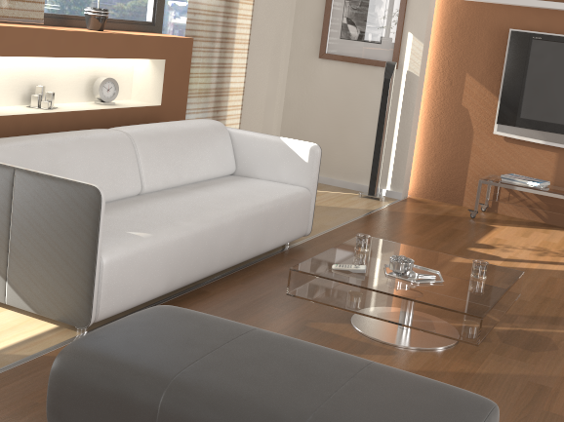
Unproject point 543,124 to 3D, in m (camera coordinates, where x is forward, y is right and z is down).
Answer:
(7.00, 2.13, -0.71)

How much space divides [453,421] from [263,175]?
129 inches

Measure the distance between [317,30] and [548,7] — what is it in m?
1.99

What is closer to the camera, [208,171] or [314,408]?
[314,408]

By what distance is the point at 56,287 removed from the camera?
3.67 m

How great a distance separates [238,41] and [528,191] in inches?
102

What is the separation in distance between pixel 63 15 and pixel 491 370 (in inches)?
130

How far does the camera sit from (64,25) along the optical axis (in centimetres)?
531

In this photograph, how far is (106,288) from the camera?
12.1 ft

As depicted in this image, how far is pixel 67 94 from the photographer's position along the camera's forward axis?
5.39 meters

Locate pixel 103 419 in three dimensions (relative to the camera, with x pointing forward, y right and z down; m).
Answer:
(2.65, -0.53, 0.62)

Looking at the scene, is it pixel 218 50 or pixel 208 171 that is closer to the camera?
pixel 208 171

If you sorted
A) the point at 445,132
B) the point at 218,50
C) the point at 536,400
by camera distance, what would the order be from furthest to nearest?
the point at 445,132 > the point at 218,50 > the point at 536,400

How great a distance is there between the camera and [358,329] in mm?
4141

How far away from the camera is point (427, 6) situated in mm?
7107

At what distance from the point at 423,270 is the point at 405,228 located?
2.21m

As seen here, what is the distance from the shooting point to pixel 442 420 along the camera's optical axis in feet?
8.24

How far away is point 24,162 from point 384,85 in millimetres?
3841

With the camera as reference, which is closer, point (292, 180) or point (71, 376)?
point (71, 376)

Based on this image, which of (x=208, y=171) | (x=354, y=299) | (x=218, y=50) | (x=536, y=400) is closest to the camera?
(x=536, y=400)

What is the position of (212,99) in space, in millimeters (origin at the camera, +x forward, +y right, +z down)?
(6642, -538, -858)

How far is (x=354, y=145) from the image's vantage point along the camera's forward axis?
758 cm

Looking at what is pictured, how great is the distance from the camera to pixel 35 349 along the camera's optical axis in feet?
11.5
